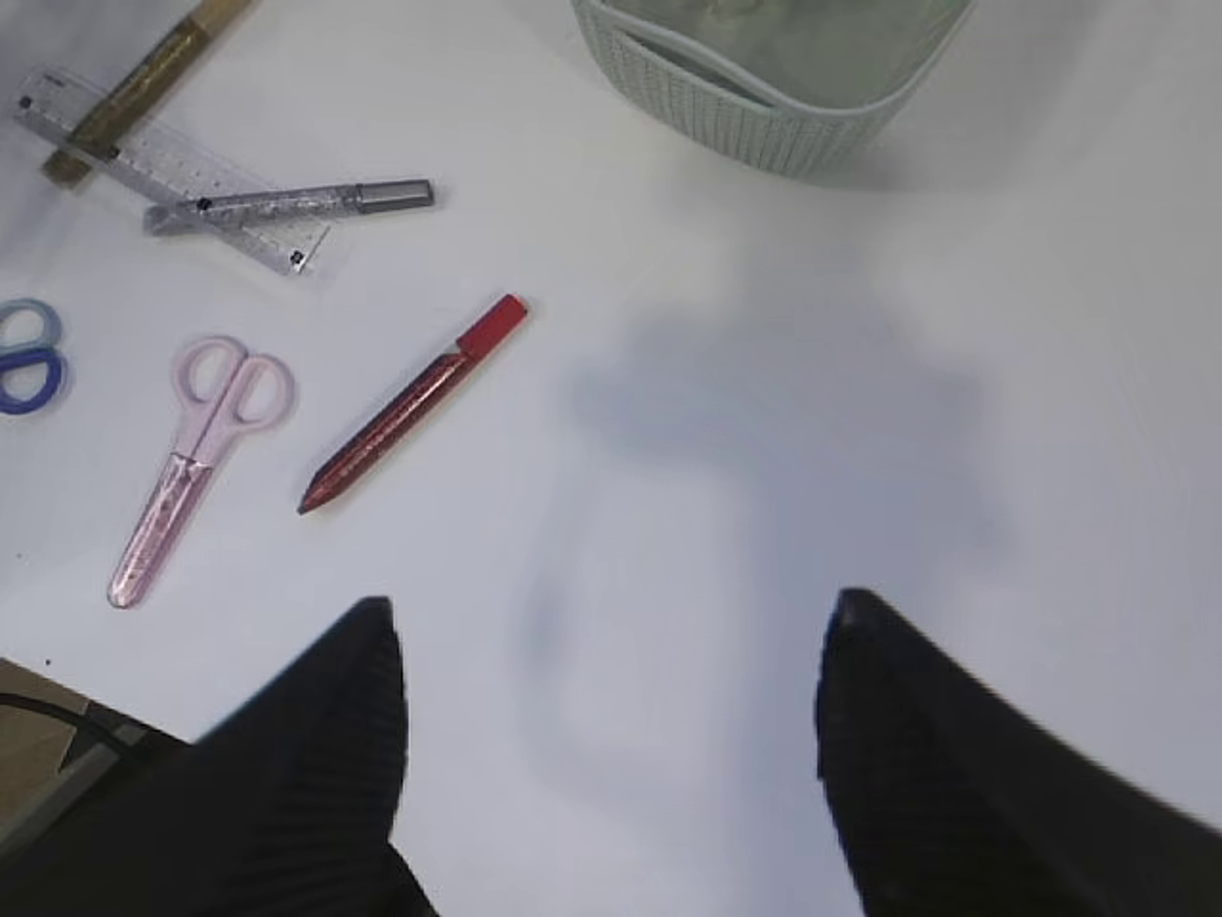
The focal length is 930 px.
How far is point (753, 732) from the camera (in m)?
0.387
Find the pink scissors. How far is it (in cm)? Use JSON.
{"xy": [189, 461], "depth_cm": 41.3}
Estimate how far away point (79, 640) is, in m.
0.403
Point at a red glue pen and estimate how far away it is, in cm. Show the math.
Location: (413, 405)
Endpoints: (299, 511), (522, 300)
Size in pixels = √((522 − 299)² + (511 − 300)²) = 307 px
Real size ≈ 13.1 cm
Distance from the camera = focal length × real size ÷ size in pixels = 930 × 13.1 ÷ 307 = 39.7 cm
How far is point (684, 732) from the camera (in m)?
0.388
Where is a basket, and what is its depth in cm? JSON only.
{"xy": [766, 96], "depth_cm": 33.7}
